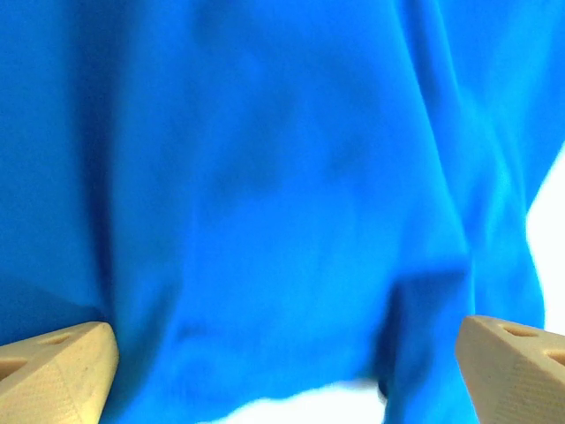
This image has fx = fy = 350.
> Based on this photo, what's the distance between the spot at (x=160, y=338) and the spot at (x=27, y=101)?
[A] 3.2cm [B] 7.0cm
B
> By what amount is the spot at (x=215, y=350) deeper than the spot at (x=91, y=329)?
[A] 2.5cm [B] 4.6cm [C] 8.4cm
A
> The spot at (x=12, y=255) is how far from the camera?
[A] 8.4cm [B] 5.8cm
A
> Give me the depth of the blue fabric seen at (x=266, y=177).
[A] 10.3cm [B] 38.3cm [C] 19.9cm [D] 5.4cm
A
